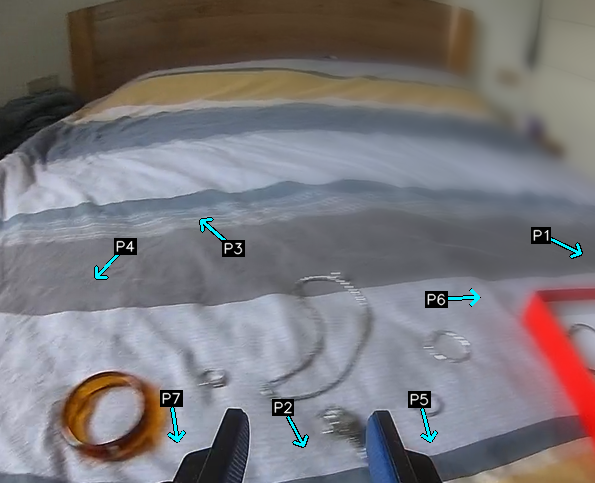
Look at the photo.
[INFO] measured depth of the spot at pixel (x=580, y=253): 46.7 centimetres
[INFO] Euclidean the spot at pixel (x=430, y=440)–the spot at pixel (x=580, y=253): 42.8 centimetres
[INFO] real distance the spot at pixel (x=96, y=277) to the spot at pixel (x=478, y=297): 40.7 centimetres
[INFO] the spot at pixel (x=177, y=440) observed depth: 22.5 centimetres
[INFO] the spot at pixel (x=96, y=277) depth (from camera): 38.2 centimetres
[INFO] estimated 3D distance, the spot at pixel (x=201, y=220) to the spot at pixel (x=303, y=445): 33.8 centimetres
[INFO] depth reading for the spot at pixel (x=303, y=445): 22.8 centimetres
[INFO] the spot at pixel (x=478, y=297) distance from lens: 36.1 centimetres
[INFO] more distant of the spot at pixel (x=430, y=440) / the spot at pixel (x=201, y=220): The spot at pixel (x=201, y=220)
